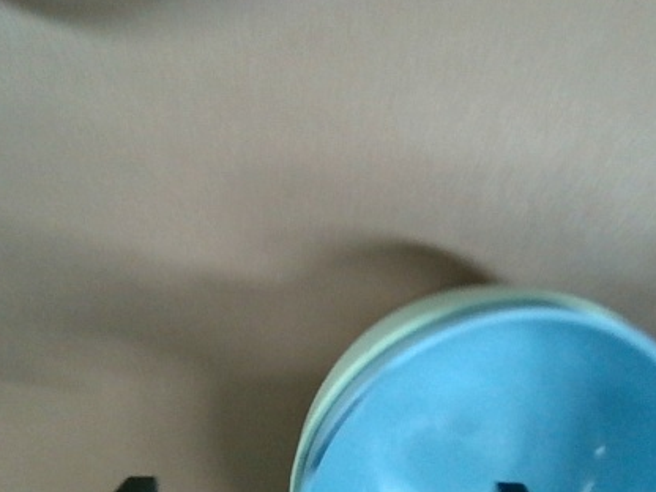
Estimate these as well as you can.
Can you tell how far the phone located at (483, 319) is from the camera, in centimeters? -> phone not found
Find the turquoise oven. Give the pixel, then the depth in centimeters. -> no turquoise oven in this image
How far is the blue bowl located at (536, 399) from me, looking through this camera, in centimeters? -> 22.1 cm
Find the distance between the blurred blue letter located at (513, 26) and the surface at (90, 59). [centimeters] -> no blurred blue letter in view
